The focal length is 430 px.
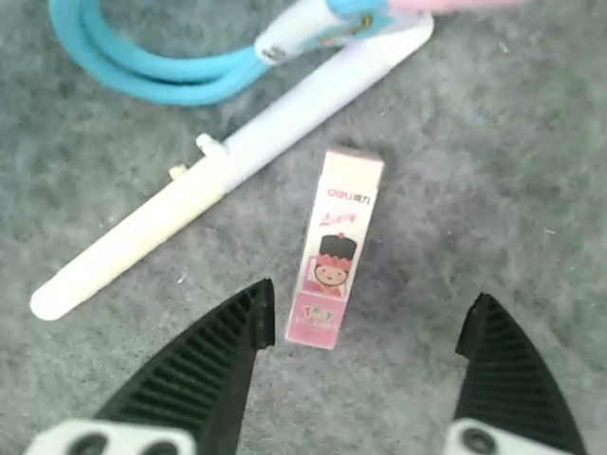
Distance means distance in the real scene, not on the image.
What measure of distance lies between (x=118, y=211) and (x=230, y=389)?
69mm

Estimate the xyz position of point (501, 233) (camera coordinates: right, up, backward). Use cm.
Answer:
(5.8, -0.2, -13.3)

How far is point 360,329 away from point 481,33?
3.75 inches

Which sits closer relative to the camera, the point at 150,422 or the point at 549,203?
the point at 150,422

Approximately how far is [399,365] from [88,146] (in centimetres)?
12.1

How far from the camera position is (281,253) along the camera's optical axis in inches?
5.33

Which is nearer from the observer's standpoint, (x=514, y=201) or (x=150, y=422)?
(x=150, y=422)

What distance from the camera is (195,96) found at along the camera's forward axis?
117 mm

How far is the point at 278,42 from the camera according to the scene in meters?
0.091

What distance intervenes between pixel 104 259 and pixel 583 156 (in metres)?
0.144

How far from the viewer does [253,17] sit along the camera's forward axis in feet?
0.374

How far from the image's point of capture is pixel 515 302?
0.140 m

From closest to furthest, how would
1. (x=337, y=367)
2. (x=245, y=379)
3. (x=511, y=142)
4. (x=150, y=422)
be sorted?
(x=150, y=422) < (x=245, y=379) < (x=511, y=142) < (x=337, y=367)

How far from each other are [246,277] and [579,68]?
0.375ft

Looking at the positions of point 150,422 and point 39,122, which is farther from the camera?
point 39,122

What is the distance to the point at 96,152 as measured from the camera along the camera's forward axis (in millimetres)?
125

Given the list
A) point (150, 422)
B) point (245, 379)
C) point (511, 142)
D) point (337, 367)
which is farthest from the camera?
point (337, 367)

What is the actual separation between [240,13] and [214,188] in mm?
47

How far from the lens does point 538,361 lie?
0.097m

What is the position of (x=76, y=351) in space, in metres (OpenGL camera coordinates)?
(-0.081, -0.042, -0.147)

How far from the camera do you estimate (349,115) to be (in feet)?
0.400

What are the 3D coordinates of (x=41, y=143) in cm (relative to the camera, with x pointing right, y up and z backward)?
(-7.9, 2.4, -12.4)

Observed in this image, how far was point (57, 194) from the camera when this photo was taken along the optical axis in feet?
0.423
